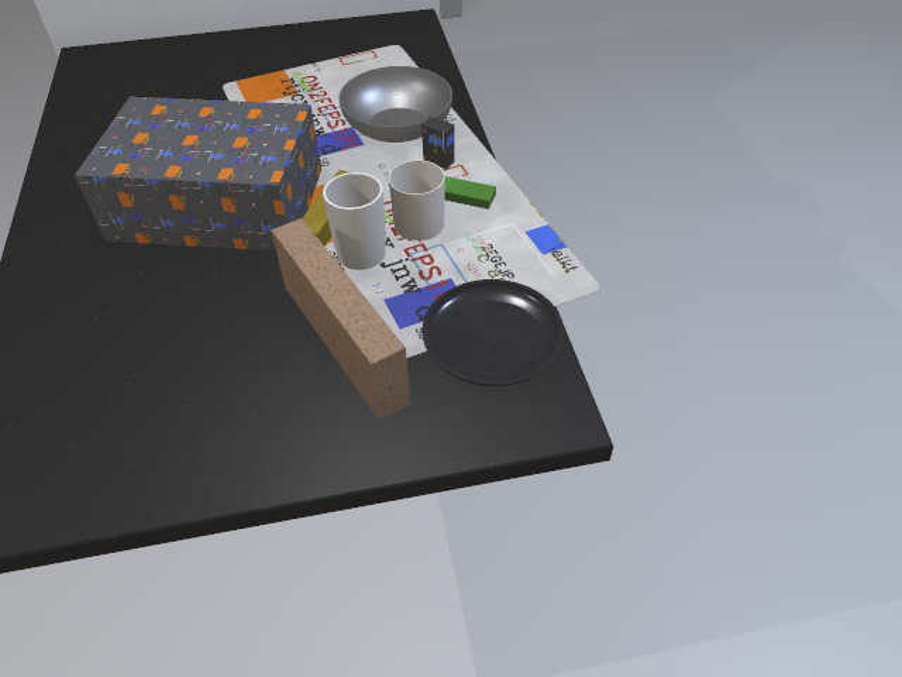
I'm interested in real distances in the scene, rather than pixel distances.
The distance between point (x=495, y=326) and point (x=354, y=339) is 0.19 metres.
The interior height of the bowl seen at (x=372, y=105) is 0.05 metres.
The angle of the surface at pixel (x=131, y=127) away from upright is 90 degrees.
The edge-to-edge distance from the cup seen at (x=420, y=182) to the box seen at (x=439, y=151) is 0.08 metres.
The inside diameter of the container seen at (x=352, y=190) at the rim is 0.06 metres.
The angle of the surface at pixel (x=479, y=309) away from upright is 90 degrees.
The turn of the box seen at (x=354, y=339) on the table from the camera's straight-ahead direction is 32 degrees.
